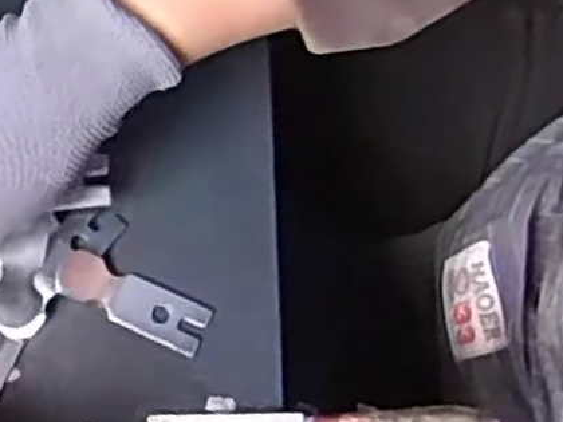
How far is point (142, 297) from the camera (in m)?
0.427
